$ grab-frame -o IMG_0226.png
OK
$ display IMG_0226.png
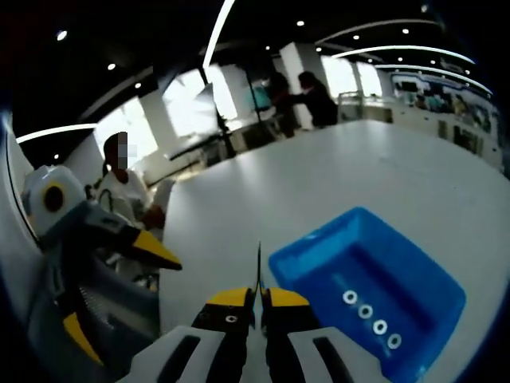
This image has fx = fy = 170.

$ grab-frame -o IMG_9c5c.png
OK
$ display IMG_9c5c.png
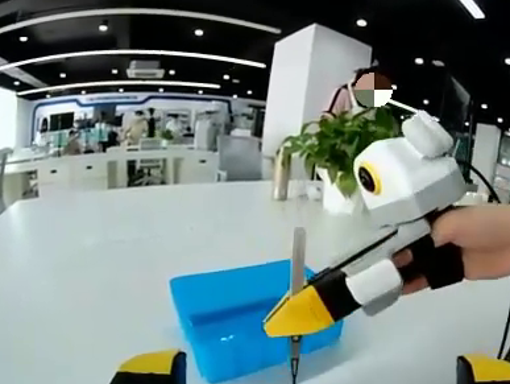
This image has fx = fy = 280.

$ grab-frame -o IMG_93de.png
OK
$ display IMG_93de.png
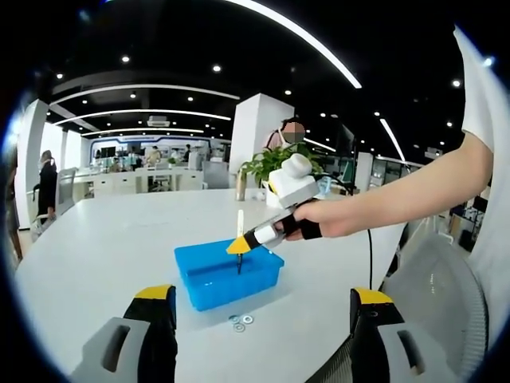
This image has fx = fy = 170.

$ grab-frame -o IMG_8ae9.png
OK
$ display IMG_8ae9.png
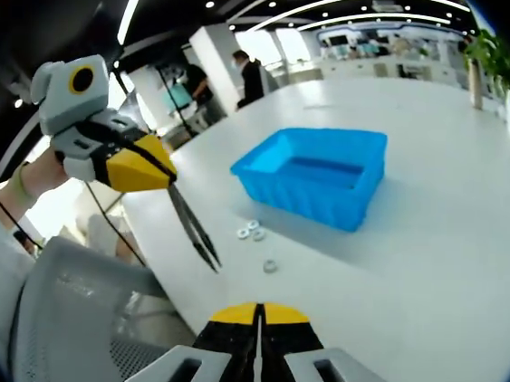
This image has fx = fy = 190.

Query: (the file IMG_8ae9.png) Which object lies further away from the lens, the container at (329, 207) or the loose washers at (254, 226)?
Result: Looks like the loose washers.
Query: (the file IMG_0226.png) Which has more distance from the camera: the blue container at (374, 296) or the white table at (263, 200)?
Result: That would be the white table.
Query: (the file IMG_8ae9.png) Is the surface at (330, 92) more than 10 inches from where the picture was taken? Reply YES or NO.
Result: YES
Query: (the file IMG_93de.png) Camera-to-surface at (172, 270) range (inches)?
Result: About 11.3 inches.
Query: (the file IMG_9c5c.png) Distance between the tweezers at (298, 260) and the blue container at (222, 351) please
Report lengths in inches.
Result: It comes to 4.0 inches.
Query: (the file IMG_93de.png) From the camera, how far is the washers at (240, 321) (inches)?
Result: The washers at (240, 321) sit about 7.9 inches away.
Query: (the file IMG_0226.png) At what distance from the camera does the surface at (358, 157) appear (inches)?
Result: Estimated at 16.0 inches.
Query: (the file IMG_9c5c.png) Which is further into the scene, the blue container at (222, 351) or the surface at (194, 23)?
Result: The surface at (194, 23), it's more distant.
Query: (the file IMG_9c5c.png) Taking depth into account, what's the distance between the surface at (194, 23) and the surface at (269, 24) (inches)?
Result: About 42.2 inches, straight-line.
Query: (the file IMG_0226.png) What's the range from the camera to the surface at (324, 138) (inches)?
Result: About 24.5 inches.
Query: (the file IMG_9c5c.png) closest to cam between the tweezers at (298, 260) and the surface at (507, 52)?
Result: The closer one is the tweezers at (298, 260).
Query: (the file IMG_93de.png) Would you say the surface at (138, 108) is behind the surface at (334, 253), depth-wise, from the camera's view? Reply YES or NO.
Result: YES
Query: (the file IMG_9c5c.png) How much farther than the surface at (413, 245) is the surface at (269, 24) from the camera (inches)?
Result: By about 118.0 inches.
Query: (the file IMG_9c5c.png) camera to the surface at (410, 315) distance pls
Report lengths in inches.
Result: I'd estimate 11.8 inches.
